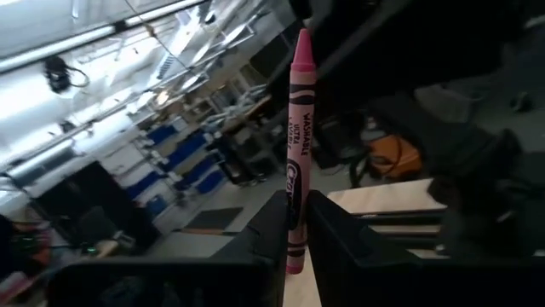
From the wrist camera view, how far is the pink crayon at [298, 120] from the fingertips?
35 mm
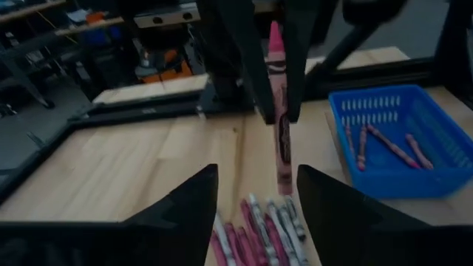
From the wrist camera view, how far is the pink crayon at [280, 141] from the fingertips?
25 mm
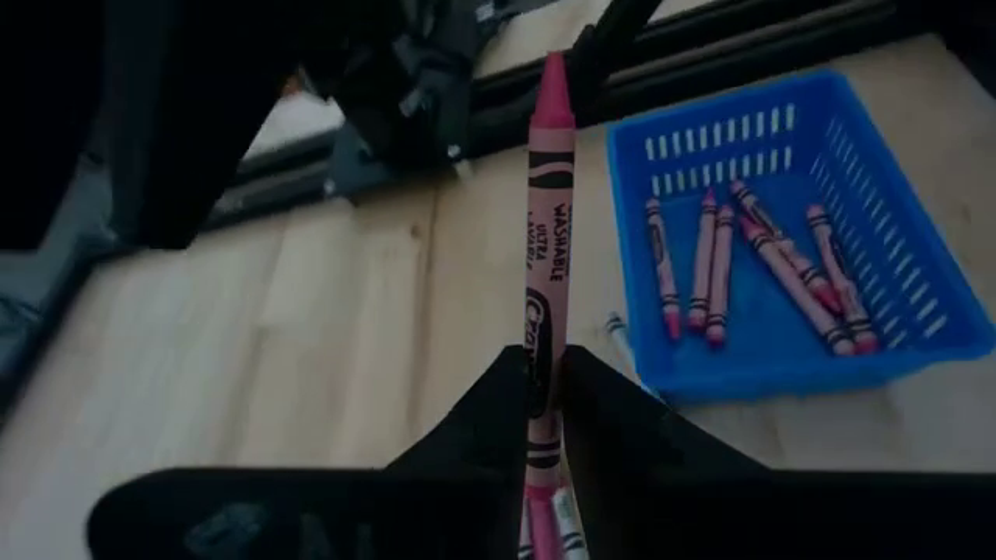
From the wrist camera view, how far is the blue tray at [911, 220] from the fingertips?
174 mm
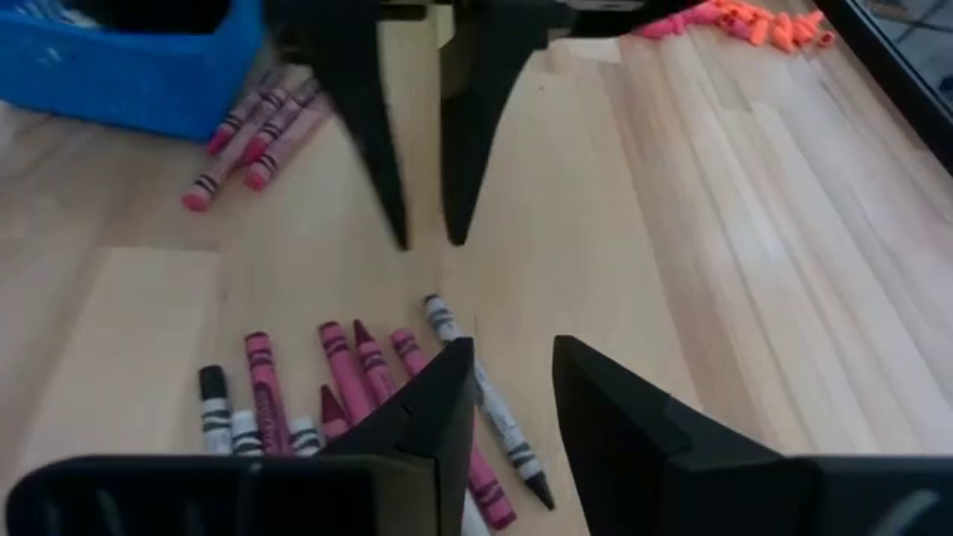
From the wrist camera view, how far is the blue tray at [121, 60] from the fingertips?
192 mm
